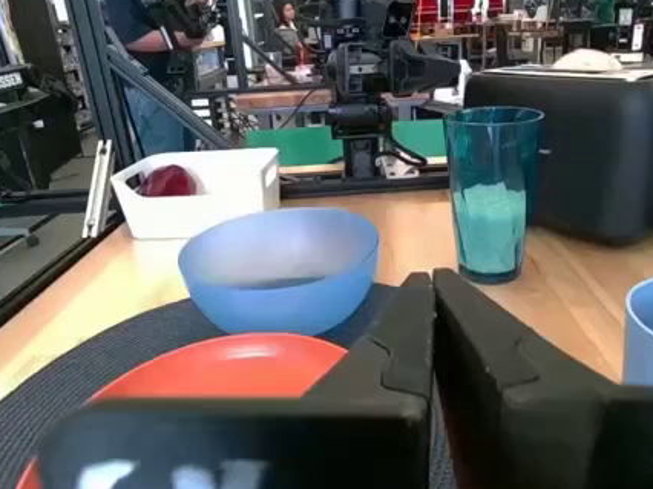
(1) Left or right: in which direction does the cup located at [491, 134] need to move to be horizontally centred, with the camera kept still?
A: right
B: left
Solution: B
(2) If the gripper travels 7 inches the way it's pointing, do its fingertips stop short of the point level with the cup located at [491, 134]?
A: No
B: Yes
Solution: B
